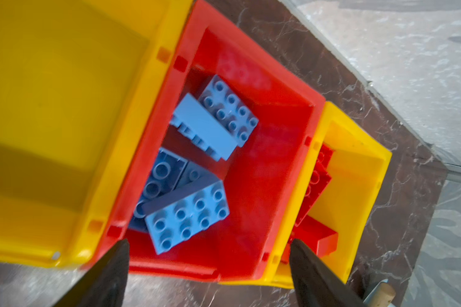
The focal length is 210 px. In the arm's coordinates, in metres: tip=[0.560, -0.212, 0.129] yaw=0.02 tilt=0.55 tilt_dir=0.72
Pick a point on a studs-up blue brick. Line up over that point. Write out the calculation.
Studs-up blue brick: at (182, 213)
Spot straight below the gripper: (160, 186)
Offset right in the image: about 0.011 m
Offset up in the image: about -0.014 m
Image right, in the arm's axes = (cos(yaw), sin(yaw)) = (cos(0.02), sin(0.02)) = (1.000, 0.020)
Image up, in the arm's axes = (-sin(yaw), cos(yaw)) = (-0.020, 1.000)
Move = offset right * image right + offset up * image up = 0.011 * (1.000, 0.020) + (-0.014) * (-0.020, 1.000) = (0.011, -0.014) m
New position = tip + move = (0.560, -0.212) + (0.011, -0.014) = (0.571, -0.226) m
Distance to move = sqrt(0.011^2 + (-0.014)^2) = 0.018 m
Lined up to begin with (within 0.02 m)? 0.018 < 0.02, so yes
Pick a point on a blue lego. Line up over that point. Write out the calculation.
Blue lego: at (196, 123)
Spot straight below the gripper: (160, 186)
Offset right in the image: about 0.028 m
Offset up in the image: about 0.049 m
Image right, in the arm's axes = (cos(yaw), sin(yaw)) = (cos(0.02), sin(0.02)) = (1.000, 0.020)
Image up, in the arm's axes = (-sin(yaw), cos(yaw)) = (-0.020, 1.000)
Move = offset right * image right + offset up * image up = 0.028 * (1.000, 0.020) + 0.049 * (-0.020, 1.000) = (0.027, 0.050) m
New position = tip + move = (0.560, -0.212) + (0.027, 0.050) = (0.587, -0.162) m
Distance to move = sqrt(0.027^2 + 0.050^2) = 0.057 m
Lined up to begin with (within 0.02 m)? 0.057 >= 0.02, so no
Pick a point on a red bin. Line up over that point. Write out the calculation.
Red bin: at (226, 253)
Spot straight below the gripper: (160, 186)
Offset right in the image: about 0.053 m
Offset up in the image: about -0.059 m
Image right, in the arm's axes = (cos(yaw), sin(yaw)) = (cos(0.02), sin(0.02)) = (1.000, 0.020)
Image up, in the arm's axes = (-sin(yaw), cos(yaw)) = (-0.020, 1.000)
Move = offset right * image right + offset up * image up = 0.053 * (1.000, 0.020) + (-0.059) * (-0.020, 1.000) = (0.054, -0.058) m
New position = tip + move = (0.560, -0.212) + (0.054, -0.058) = (0.614, -0.270) m
Distance to move = sqrt(0.054^2 + (-0.058)^2) = 0.079 m
Lined up to begin with (within 0.02 m)? 0.079 >= 0.02, so no
